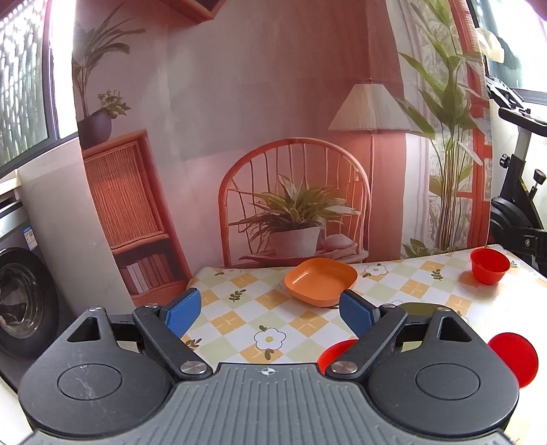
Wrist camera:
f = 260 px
<question>In terms of distance to the camera, which is greater: the bench at (239, 318) or the surface at (414, 188)?</question>
<answer>surface at (414, 188)</answer>
<question>Which one is more in the foreground, the surface at (402, 180) or the surface at (159, 148)?</question>
<answer>surface at (159, 148)</answer>
<question>Estimate how far from the lens the orange plate at (321, 281) is. [cm] Digits only.</question>
<answer>59</answer>
<question>Could you check which is nearer to the camera, the surface at (452, 271) or the surface at (450, 227)?</question>
<answer>surface at (452, 271)</answer>
<question>How far is the orange plate at (321, 281) located from the surface at (223, 42) (cm)? Digits only.</question>
<answer>61</answer>
<question>What's the depth of the surface at (223, 42) in this frame (cm)? Digits only.</question>
<answer>47</answer>
